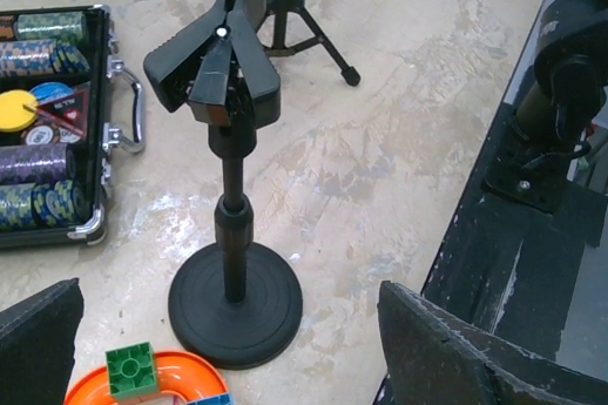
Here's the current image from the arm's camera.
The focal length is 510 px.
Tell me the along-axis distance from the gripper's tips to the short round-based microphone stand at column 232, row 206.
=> 4.4 in.
